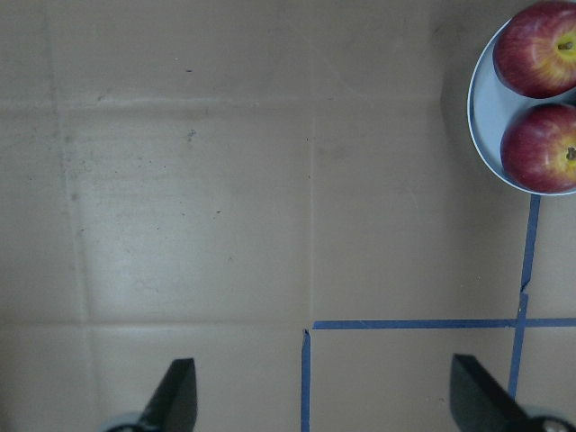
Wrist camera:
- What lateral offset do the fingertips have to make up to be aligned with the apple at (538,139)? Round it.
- right by 8 in
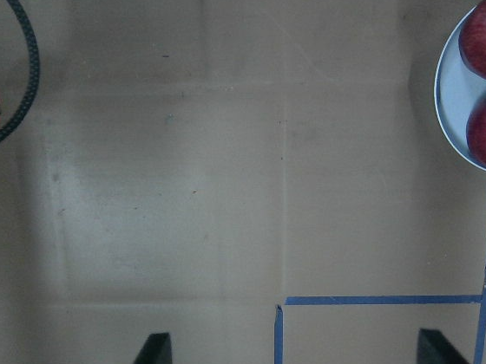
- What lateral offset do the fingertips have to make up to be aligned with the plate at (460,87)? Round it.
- right by 7 in
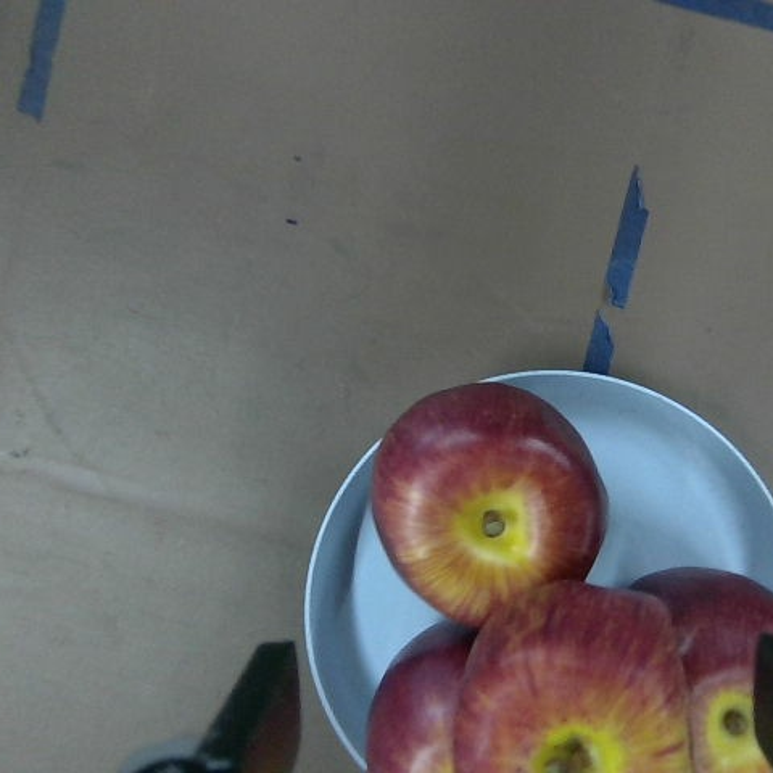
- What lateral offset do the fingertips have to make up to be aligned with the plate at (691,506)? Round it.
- right by 3 in
